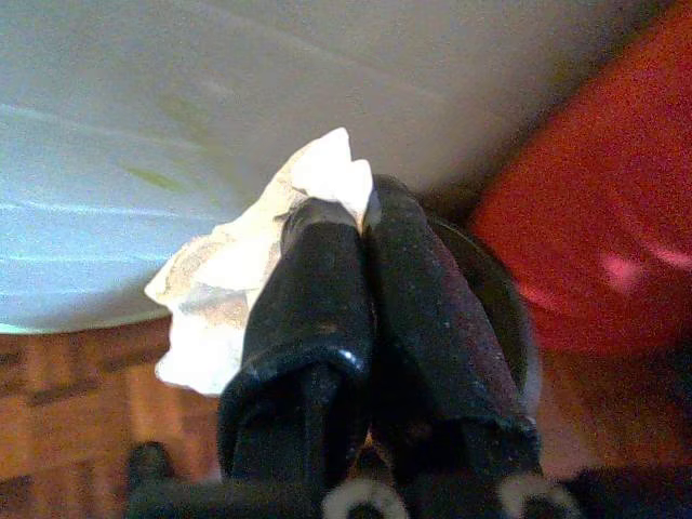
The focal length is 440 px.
Input: the surface at [539, 28] further than 20 centimetres from cam
Output: yes
Input: Verify: the surface at [243, 127] has smaller depth from the camera than the surface at [48, 84].
Output: no
Input: Estimate the extra distance from the camera to the surface at [142, 418] compared with the surface at [307, 25].
Output: 48.0 centimetres
Input: Which of these two is further from the camera: the surface at [249, 329], the surface at [174, 420]?
Output: the surface at [174, 420]
